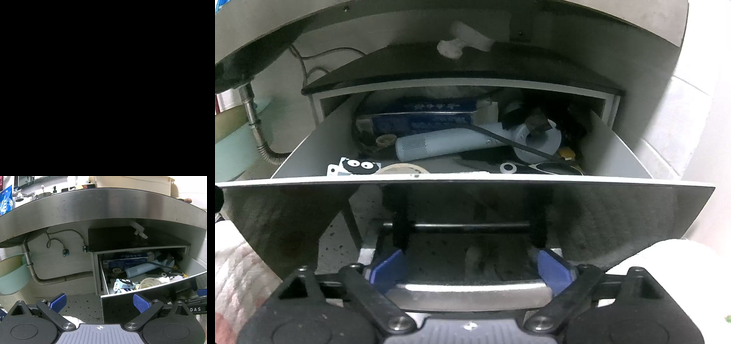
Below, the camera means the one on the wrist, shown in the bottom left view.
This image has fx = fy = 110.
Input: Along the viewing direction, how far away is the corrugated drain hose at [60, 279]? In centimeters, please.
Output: Estimated at 62.0 cm.
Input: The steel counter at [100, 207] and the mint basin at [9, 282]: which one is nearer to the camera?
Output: The steel counter is nearer the lens.
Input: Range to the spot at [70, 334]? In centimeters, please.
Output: Maybe 5.0 cm.
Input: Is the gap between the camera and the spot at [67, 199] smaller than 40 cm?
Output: yes
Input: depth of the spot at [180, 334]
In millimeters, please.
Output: Roughly 40 mm from the viewpoint.
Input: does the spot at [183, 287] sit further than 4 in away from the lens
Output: yes
